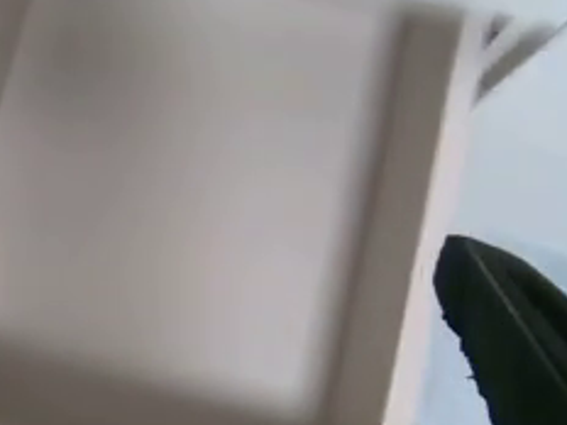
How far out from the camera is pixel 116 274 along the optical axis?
62.4cm

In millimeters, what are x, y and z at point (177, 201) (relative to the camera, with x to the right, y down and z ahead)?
(-86, -9, 641)

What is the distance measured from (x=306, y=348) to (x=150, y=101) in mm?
234

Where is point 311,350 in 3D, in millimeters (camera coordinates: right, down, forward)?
(19, 109, 644)

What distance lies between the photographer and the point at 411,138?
608mm

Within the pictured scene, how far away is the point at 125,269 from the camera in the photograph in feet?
2.054

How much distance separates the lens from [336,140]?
0.669 meters

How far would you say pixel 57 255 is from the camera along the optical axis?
0.620 metres

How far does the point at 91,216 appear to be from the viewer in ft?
2.062

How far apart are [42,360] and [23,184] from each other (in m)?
0.144

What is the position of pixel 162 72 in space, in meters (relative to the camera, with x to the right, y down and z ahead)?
(-0.100, -0.114, 0.654)

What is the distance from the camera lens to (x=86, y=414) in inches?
23.86

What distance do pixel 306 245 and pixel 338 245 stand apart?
0.081 ft

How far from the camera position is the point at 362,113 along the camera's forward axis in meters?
0.670

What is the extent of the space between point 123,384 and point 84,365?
0.035 meters

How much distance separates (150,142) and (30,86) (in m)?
0.111

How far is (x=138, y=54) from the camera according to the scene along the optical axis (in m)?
0.654

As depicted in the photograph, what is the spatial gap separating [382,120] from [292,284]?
14.7cm
